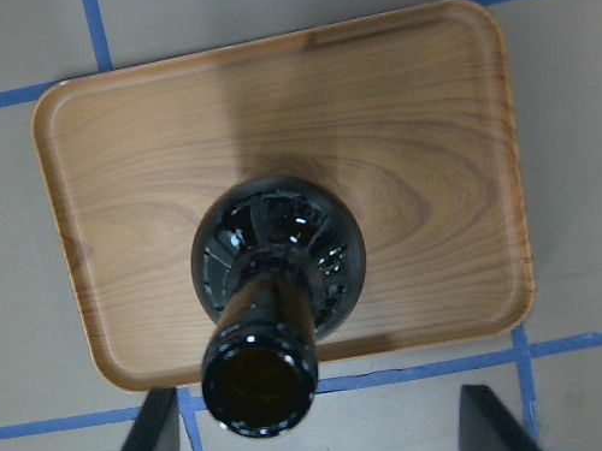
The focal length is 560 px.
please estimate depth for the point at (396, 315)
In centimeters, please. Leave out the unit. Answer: 39.3
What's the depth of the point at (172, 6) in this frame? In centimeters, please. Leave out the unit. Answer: 35.3
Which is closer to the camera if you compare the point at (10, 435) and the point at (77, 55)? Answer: point at (77, 55)
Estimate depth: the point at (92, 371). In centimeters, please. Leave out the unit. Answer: 40.6
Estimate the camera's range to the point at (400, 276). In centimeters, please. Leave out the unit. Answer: 38.7
